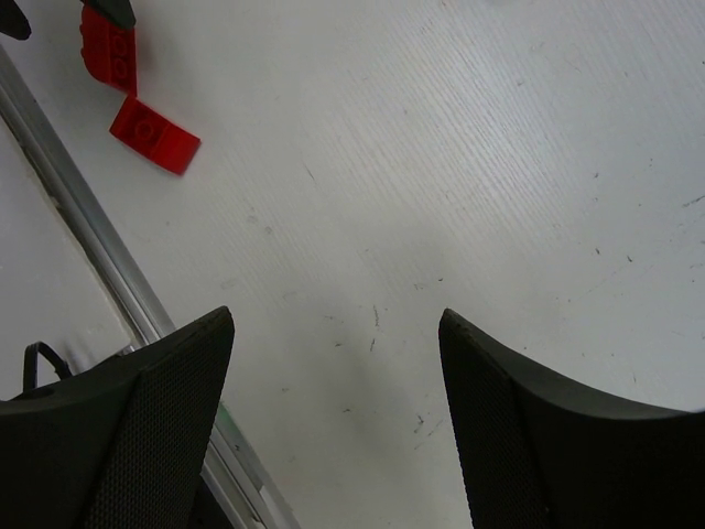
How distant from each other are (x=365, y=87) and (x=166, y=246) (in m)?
0.192

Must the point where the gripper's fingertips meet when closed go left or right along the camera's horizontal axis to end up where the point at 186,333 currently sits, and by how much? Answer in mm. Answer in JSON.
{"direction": "left", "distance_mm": 39}

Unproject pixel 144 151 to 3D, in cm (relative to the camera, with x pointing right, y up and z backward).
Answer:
(-15.0, 8.6, -30.9)

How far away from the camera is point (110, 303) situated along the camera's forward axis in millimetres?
341

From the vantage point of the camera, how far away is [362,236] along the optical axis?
0.316m

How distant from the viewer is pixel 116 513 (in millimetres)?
79

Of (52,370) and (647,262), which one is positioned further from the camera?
(52,370)

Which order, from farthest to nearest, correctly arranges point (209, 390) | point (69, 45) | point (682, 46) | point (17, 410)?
point (69, 45) → point (682, 46) → point (209, 390) → point (17, 410)

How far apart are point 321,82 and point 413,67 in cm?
6.6

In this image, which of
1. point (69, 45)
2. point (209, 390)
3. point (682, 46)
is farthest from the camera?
point (69, 45)

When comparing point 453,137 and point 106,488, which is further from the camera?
point 453,137

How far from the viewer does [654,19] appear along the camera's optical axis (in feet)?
0.923

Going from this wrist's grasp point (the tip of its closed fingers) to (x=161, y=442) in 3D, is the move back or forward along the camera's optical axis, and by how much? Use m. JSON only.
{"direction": "back", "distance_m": 0.054}

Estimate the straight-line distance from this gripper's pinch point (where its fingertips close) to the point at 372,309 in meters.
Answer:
0.172

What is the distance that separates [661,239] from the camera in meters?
0.292

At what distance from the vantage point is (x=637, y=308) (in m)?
0.298

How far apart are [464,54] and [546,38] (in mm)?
56

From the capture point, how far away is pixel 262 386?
0.335 metres

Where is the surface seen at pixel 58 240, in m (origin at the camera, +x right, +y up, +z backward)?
(-0.234, 0.024, -0.340)

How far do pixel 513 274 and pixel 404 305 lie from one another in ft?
0.263

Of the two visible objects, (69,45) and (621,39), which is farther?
(69,45)

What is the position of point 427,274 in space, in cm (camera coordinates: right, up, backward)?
(5.4, -0.3, -31.3)

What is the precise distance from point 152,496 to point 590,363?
0.987 feet

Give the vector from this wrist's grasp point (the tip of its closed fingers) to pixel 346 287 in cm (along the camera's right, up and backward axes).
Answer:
(0.2, 0.5, -17.1)

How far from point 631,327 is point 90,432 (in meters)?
0.331

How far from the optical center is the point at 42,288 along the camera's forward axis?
345 millimetres

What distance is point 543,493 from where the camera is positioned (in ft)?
0.231
